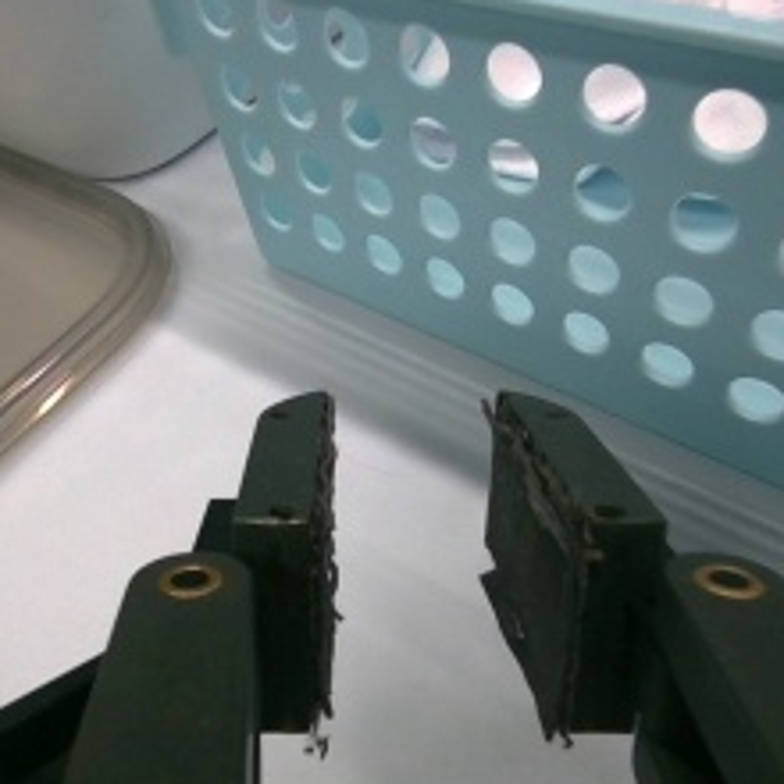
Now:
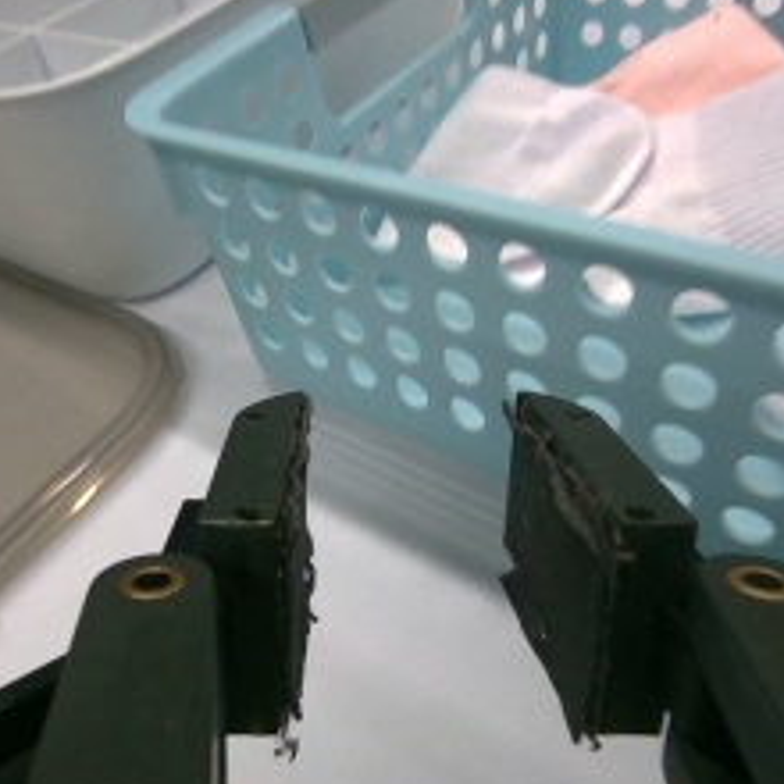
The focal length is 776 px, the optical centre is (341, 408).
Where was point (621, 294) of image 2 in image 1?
[742, 138]
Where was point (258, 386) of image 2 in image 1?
[258, 276]
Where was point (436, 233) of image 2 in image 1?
[500, 59]
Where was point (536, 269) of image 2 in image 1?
[634, 100]
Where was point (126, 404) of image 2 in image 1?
[105, 294]
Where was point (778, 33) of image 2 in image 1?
out of view
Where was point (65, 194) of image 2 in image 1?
[34, 42]
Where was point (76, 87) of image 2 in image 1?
out of view
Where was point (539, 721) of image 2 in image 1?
hidden
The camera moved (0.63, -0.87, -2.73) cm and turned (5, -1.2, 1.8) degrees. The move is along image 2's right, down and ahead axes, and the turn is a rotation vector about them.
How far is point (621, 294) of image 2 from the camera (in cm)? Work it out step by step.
In image 1: (742, 138)
Lens distortion: small
With the camera's turn undone = (742, 138) rotated by (-5, 1.2, -1.8) degrees = (744, 197)
Disparity in x = 744 - 621 = 123 px
Pixels from centre = 744 - 341 = 403 px
Depth = (focal length * move right - pixels from centre * move ahead) / disparity = (776 * 0.63 - 403 * (-2.73)) / 123 = (488.88 - (-1100.19)) / 123 = 1589.07 / 123 = 12.9 cm
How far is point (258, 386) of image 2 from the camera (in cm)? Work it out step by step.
In image 1: (258, 276)
Lens distortion: small
With the camera's turn undone = (258, 276) rotated by (-5, 1.2, -1.8) degrees = (272, 347)
Disparity in y = 347 - 386 = -39 px
Pixels from centre = 347 - 408 = -61 px
Depth = (focal length * move down - pixels from centre * move ahead) / disparity = (776 * (-0.87) - (-61) * (-2.73)) / (-39) = (-675.12 - 166.53) / (-39) = -841.65 / (-39) = 21.6 cm
